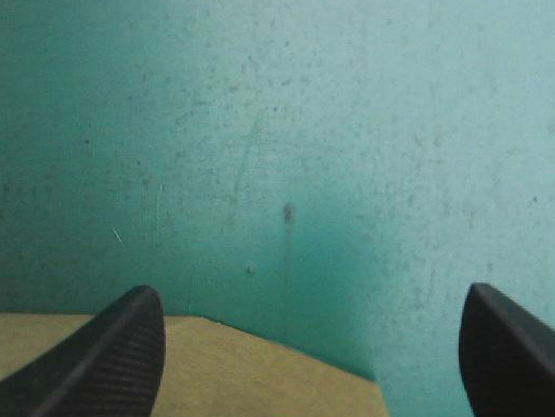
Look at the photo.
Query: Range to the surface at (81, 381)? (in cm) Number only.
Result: 9
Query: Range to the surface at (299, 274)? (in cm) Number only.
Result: 29
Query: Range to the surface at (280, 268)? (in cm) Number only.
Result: 29
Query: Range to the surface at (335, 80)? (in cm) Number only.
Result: 29
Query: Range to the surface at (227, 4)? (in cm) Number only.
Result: 30
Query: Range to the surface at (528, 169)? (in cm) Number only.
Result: 28
